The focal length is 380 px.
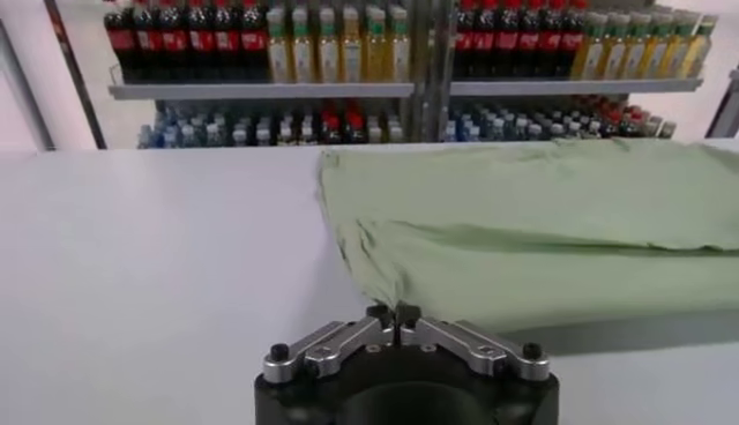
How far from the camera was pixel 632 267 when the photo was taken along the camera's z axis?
12.18 inches

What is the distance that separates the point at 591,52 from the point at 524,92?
24.1 centimetres

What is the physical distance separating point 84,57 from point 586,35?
1.856 m

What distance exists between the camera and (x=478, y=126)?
1.347m

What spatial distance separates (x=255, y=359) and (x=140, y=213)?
21.9 centimetres

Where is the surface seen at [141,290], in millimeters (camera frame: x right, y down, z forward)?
(-166, 55, 272)

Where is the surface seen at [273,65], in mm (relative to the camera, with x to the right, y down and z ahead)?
(-286, -434, 1100)

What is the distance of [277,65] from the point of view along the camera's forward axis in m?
1.100

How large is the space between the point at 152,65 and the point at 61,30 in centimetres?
20.4

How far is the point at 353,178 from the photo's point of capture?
0.428 metres

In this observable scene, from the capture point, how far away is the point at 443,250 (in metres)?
0.321

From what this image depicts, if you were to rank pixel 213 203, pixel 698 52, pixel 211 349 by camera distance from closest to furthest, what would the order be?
pixel 211 349 < pixel 213 203 < pixel 698 52

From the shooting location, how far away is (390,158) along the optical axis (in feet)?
1.560

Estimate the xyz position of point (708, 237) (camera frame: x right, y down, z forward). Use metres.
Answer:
(0.316, 0.021, 0.352)

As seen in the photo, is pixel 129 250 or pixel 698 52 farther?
pixel 698 52

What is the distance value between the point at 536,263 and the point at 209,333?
250 millimetres

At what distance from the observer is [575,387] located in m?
0.218

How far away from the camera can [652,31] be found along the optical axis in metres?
1.183

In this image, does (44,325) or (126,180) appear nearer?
(44,325)

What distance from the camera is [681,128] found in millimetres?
2016

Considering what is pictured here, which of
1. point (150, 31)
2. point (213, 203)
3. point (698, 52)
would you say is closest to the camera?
point (213, 203)

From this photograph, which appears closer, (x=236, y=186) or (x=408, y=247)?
(x=408, y=247)

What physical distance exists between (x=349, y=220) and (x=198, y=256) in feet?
0.434
